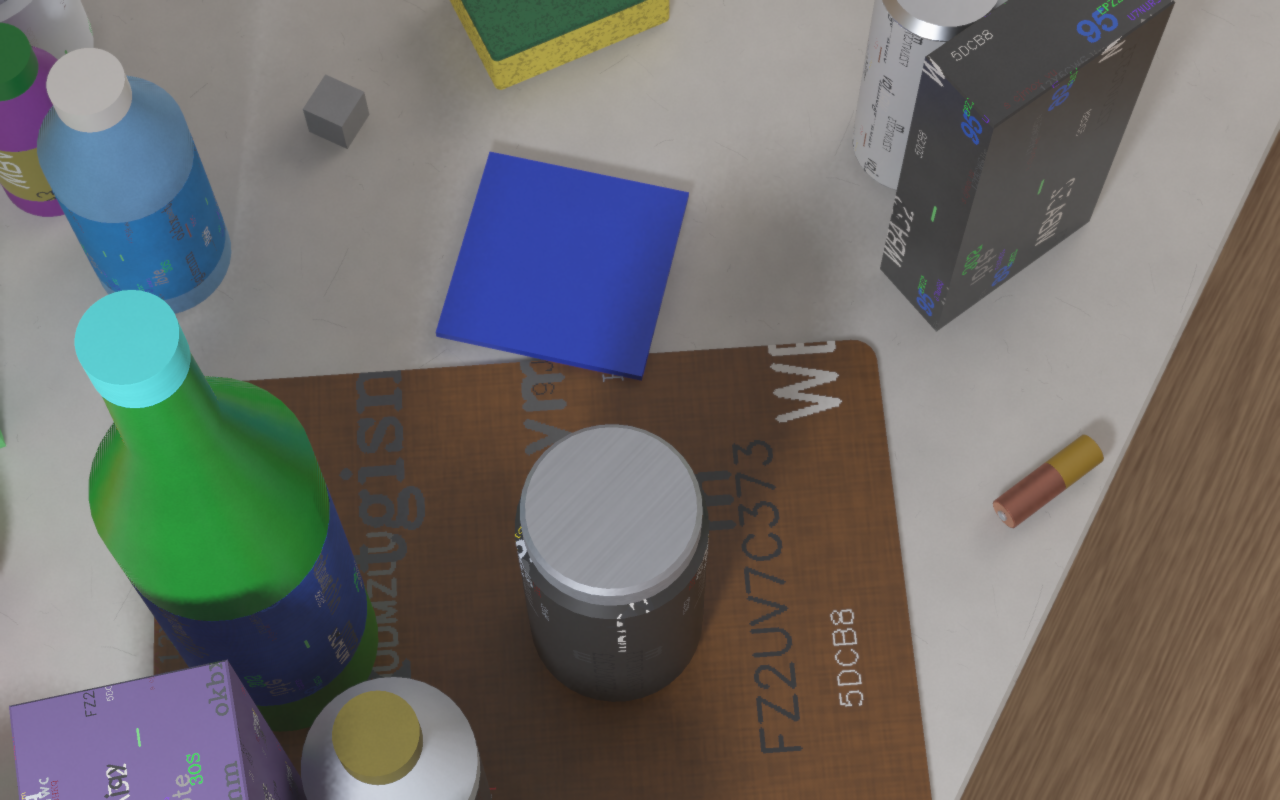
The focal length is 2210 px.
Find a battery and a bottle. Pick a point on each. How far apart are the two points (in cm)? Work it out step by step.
Battery: at (1048, 481), depth ≈ 92.6 cm
Bottle: at (131, 181), depth ≈ 87.5 cm
Gap across the image ≈ 39.1 cm
Depth gap = 92.6 - 87.5 = 5.1 cm
Straight-line distance = √(gap across the image² + depth gap²) = √(39.1² + 5.1²) = 39.4 cm
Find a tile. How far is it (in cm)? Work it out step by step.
Location: (563, 265)
Edge pixels: (462, 243), (665, 286)
Span in pixels = √((665 - 462)² + (286 - 243)²) = 208 px
Physical span ≈ 9.2 cm
Distance = focal length × physical span / span in pixels = 2210 × 9.2 / 208 = 97.8 cm
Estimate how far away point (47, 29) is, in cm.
96.6
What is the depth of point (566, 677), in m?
0.88
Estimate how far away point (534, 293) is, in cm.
96.8
